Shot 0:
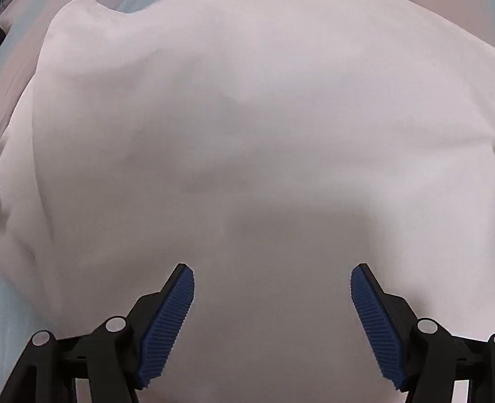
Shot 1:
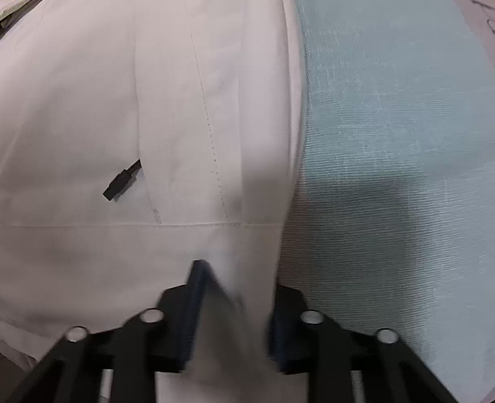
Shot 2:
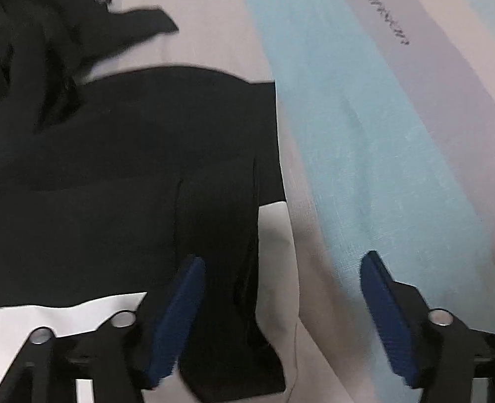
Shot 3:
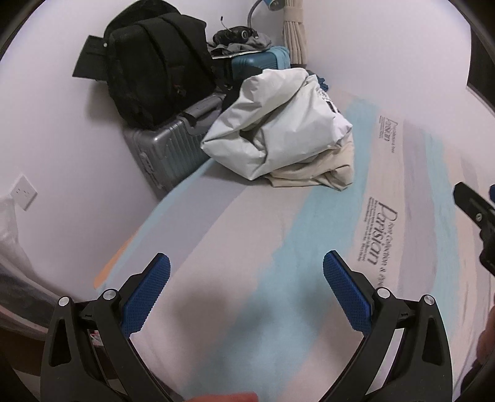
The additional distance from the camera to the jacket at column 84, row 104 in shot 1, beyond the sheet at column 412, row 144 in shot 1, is 3.5 centimetres.
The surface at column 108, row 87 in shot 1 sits 12.5 centimetres from the camera.
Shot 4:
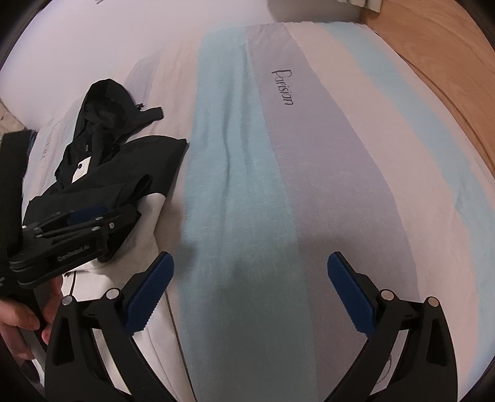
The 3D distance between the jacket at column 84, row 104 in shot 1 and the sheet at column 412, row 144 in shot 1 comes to 18.0 centimetres.
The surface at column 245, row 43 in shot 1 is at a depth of 10.7 centimetres.
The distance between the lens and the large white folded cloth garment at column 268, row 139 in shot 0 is 20.6 centimetres.
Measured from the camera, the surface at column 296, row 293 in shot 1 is 9.1 centimetres away.
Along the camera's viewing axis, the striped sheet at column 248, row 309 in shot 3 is 27.6 centimetres out.
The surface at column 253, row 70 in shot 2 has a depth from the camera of 25.0 centimetres.
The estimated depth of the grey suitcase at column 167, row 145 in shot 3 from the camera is 46.1 centimetres.
